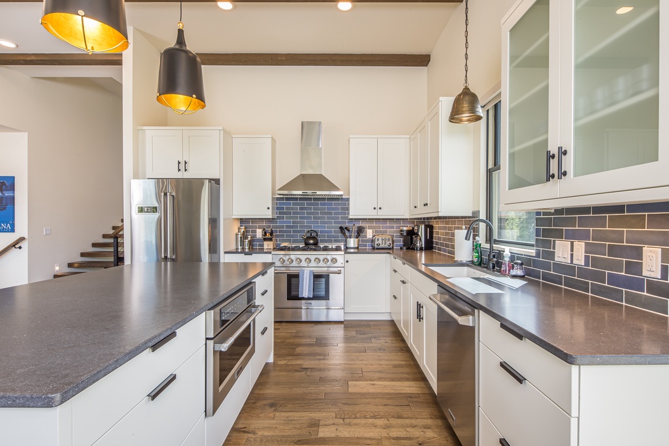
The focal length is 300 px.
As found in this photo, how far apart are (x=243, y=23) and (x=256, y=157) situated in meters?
1.53

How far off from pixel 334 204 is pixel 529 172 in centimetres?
299

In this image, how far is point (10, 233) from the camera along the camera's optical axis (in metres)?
4.65

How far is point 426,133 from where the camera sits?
3211 millimetres

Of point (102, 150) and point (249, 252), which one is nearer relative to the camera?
point (249, 252)

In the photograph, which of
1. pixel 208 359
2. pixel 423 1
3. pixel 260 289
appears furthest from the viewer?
pixel 423 1

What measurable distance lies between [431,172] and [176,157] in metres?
3.05

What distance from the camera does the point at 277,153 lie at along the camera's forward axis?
4.41m

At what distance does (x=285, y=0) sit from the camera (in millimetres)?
3086

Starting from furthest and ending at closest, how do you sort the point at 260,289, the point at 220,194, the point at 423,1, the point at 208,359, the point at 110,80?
the point at 110,80 > the point at 220,194 > the point at 423,1 > the point at 260,289 > the point at 208,359

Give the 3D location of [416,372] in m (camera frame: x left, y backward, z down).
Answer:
(-0.69, -2.54, 1.25)

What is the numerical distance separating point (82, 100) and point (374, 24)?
5.50m

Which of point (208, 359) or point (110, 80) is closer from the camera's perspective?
point (208, 359)

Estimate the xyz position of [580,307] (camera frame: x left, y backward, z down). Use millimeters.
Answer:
(-1056, -1306, 361)

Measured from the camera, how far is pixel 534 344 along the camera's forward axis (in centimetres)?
102

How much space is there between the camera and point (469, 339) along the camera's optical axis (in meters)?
1.50

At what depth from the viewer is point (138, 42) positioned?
12.1ft

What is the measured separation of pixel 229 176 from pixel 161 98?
75.4 inches

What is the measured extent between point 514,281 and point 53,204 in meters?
6.58

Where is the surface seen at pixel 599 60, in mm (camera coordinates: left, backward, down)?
(-1010, -1159, -618)

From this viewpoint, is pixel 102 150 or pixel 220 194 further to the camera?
pixel 102 150

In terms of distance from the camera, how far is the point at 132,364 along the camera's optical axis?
0.88m

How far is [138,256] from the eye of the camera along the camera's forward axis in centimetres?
348
